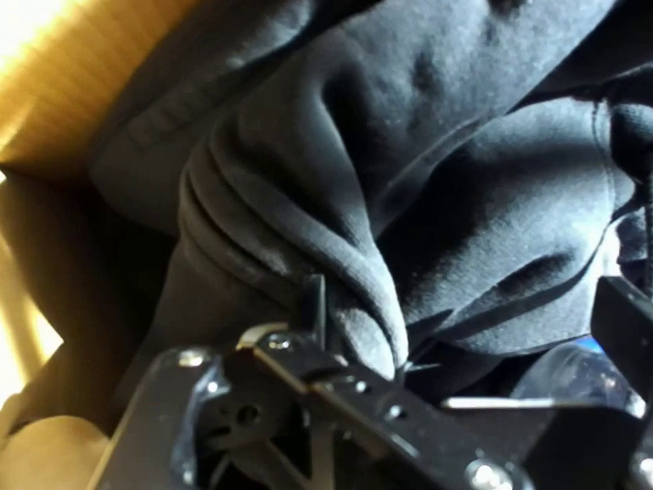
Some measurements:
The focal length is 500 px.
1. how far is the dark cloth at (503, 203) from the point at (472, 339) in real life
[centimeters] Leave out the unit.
5.3
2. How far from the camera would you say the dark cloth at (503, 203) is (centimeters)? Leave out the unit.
17.2
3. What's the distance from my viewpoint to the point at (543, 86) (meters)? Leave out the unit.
0.169
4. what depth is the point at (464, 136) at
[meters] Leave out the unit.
0.167
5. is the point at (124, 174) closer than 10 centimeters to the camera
no
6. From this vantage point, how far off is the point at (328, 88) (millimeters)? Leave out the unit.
147
